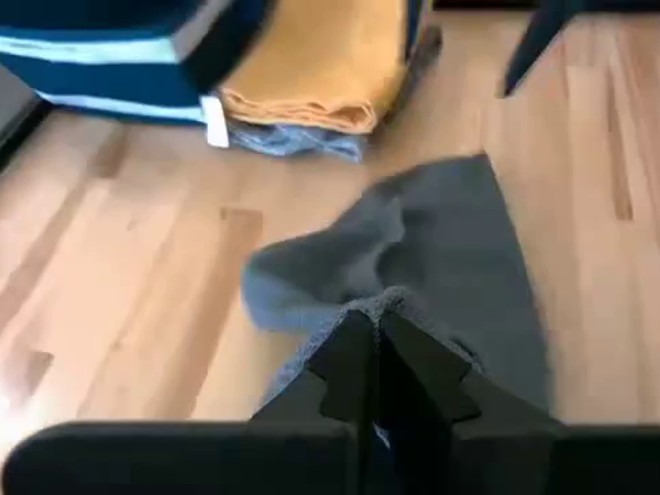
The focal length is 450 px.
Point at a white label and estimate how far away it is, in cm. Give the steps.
Position in the image: (213, 112)
Edges: (211, 96), (219, 147)
Span in pixels = √((219 - 211)² + (147 - 96)²) = 52 px
Real span ≈ 5.6 cm
Distance = focal length × real span / span in pixels = 450 × 5.6 / 52 = 48.5 cm
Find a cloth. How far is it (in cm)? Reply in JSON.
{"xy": [415, 255], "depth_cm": 37.2}
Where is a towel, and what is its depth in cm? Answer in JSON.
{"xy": [318, 77], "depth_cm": 44.7}
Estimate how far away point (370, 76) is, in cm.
43.6
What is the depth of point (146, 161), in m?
0.505
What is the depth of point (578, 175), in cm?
42.2
